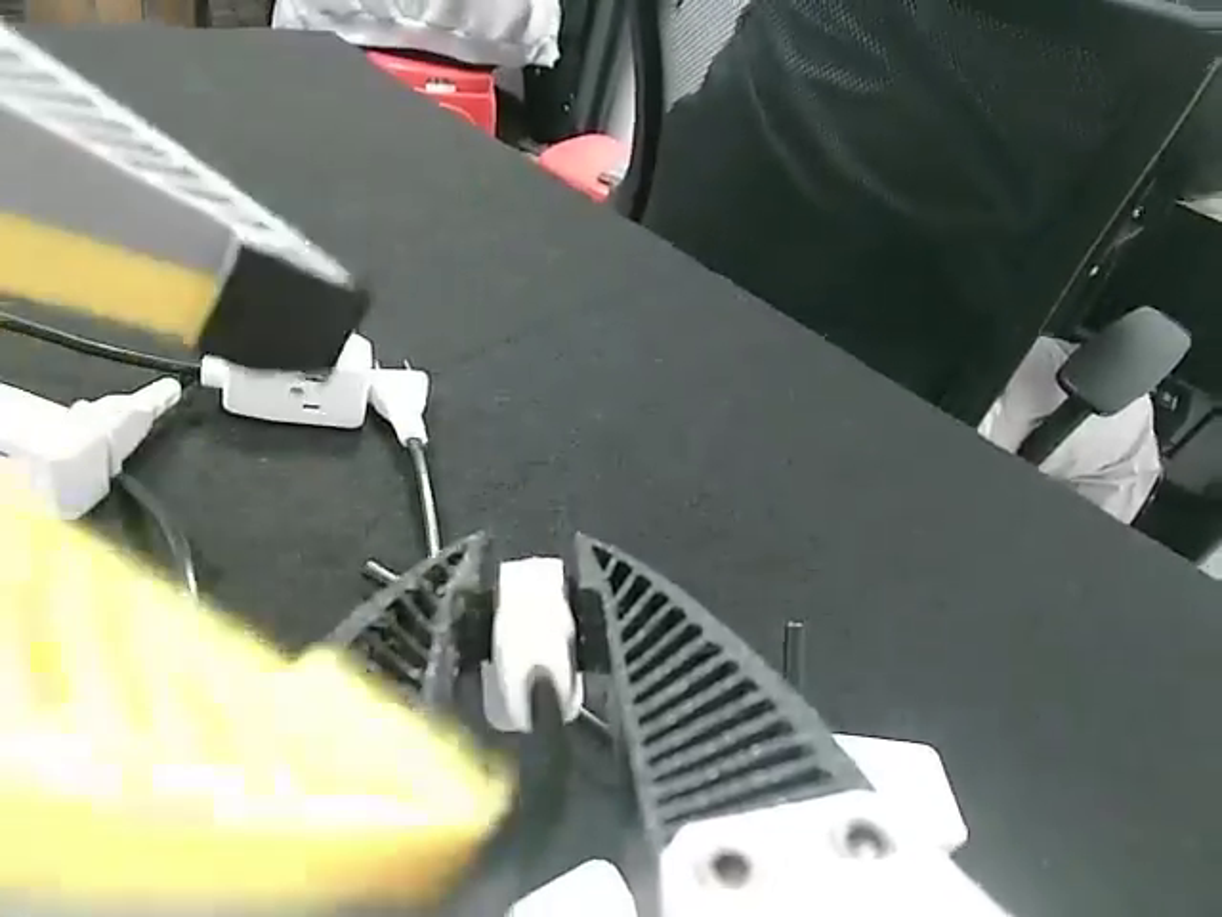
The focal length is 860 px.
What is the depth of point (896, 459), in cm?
38.8
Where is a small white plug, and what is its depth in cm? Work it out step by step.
Pixel: (526, 640)
Edge pixels: (492, 647), (576, 640)
Span in pixels = sqrt((576 - 492)^2 + (647 - 640)^2) = 84 px
Physical span: about 1.2 cm
Depth = focal length * physical span / span in pixels = 860 * 1.2 / 84 = 12.3 cm
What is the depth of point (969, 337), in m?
0.592
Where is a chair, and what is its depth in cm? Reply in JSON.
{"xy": [896, 211], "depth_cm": 58.8}
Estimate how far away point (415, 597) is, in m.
0.115
